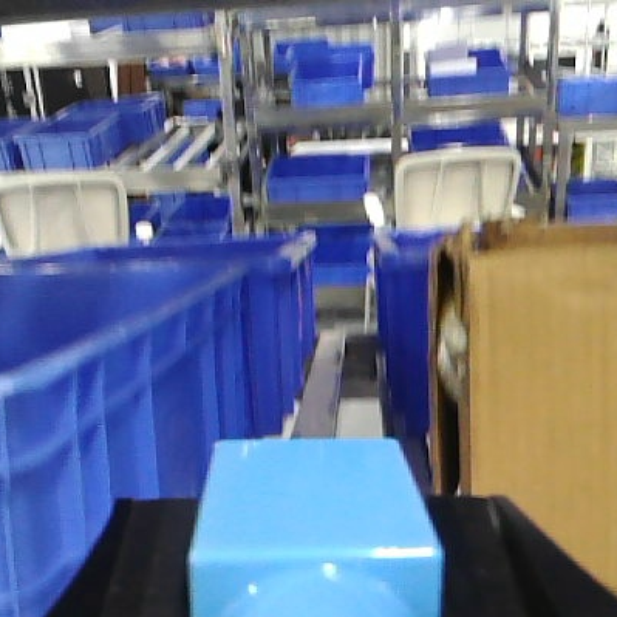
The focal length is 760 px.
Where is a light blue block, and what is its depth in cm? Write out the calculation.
Position in the image: (316, 552)
Endpoints: (192, 594), (439, 589)
Apparent span = sqrt((439 - 192)**2 + (594 - 589)**2) = 247 px
Real span ~ 2.8 cm
Distance from the camera = focal length * real span / apparent span = 760 * 2.8 / 247 = 8.6 cm
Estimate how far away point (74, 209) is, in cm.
224.5
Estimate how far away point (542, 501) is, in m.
0.351
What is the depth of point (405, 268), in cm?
64.7
